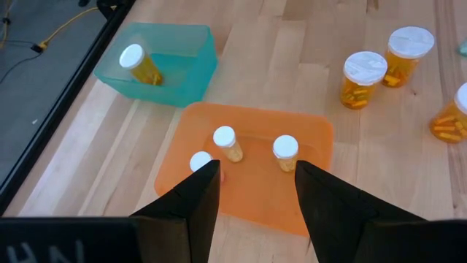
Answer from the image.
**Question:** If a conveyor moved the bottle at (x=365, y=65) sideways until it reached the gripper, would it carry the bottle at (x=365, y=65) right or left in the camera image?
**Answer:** left

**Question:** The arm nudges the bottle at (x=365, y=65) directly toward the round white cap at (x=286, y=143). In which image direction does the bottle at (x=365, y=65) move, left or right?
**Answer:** left

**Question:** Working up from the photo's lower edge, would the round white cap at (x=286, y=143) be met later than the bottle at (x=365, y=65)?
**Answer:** no

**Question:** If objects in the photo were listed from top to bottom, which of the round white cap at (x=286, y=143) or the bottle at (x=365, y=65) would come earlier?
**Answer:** the bottle

